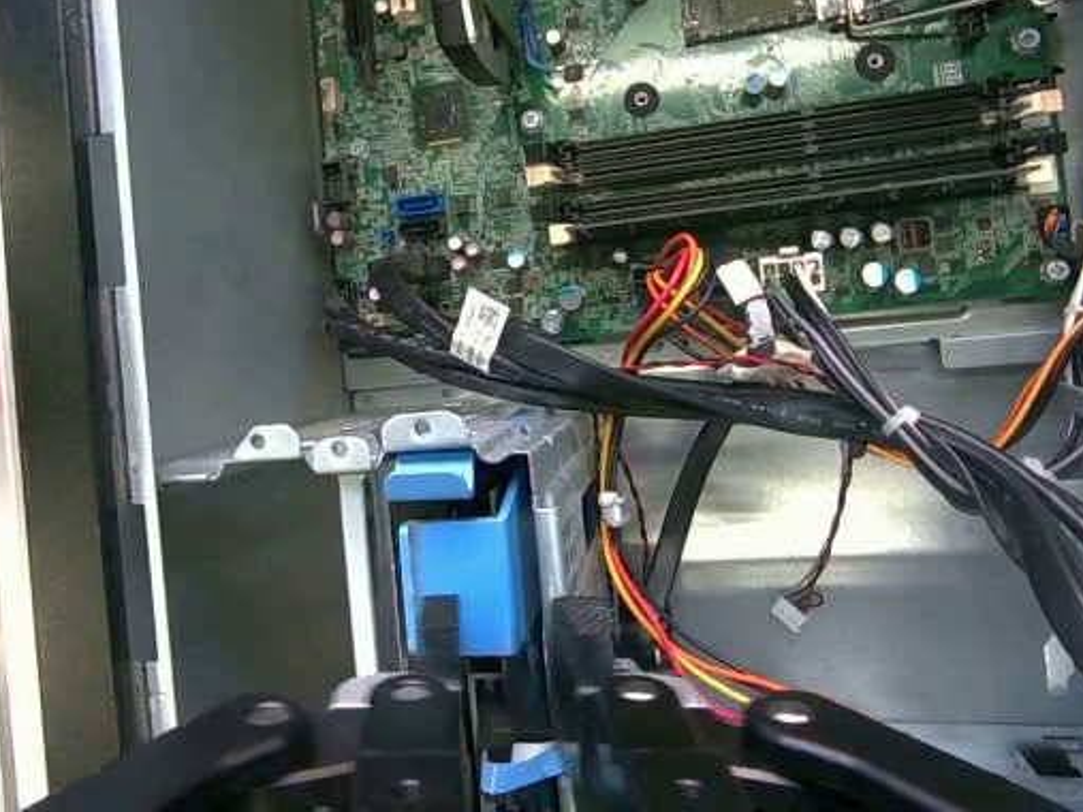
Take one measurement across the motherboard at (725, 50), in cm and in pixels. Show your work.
True span ≈ 24.6 cm
Edge pixels: (318, 69), (1054, 35)
Apparent span = √((1054 - 318)² + (69 - 35)²) = 737 px
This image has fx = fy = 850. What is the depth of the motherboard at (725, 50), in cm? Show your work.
Depth = focal length · true span / apparent span = 850 · 24.6 / 737 = 28.4 cm
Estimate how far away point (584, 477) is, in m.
0.230
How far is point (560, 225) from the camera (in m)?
0.279
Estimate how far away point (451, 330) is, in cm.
24.0
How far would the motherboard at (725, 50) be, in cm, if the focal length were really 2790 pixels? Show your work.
Depth = focal length · true span / apparent span = 2790 · 24.6 / 737 = 93.1 cm
